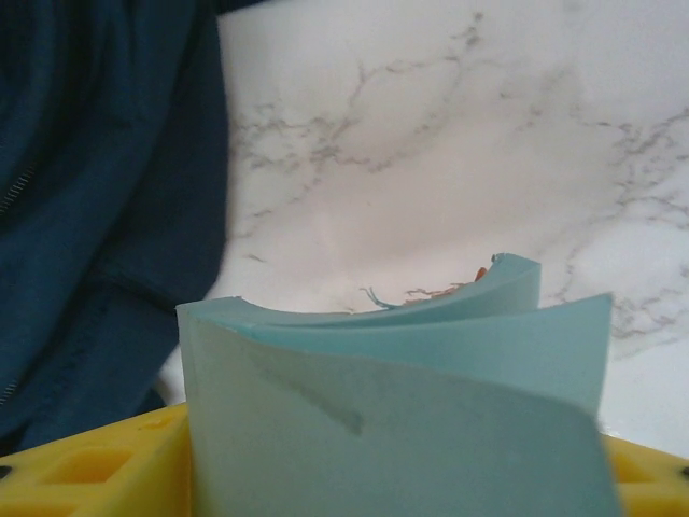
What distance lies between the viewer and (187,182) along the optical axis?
18.0cm

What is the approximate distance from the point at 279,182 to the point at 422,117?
0.232 ft

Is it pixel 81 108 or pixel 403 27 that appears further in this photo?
pixel 403 27

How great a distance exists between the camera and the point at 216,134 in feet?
0.625

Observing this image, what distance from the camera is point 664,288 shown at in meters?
0.169

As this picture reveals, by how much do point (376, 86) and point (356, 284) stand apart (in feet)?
0.292

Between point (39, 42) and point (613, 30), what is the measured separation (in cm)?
20.6

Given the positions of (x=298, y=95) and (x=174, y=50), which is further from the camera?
(x=298, y=95)

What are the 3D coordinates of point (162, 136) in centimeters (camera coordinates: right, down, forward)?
(-7.1, -4.9, 16.4)

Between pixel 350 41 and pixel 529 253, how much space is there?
12.2cm

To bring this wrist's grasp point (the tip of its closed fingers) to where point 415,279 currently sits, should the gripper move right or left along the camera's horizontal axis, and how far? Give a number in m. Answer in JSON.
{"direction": "right", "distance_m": 0.031}

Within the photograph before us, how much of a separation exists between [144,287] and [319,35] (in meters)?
0.135

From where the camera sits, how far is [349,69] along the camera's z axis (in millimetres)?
191

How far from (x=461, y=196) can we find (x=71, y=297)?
0.516 ft

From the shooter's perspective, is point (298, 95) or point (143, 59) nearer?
point (143, 59)

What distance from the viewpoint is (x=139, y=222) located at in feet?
0.534

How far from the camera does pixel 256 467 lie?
61 mm

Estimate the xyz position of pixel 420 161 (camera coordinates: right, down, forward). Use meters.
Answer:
(0.033, -0.044, 0.186)

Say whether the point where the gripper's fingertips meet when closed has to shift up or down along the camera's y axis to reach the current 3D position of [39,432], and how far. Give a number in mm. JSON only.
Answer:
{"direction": "down", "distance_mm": 28}

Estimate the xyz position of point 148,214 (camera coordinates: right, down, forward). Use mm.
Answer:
(-77, -18, 165)

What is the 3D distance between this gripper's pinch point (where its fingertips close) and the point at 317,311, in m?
0.105

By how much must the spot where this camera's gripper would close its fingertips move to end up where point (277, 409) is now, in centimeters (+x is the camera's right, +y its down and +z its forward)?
(-1.0, -1.5, -3.4)

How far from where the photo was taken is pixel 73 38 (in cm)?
13.5

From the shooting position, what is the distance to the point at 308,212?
197 mm

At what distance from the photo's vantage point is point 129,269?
16.1 centimetres
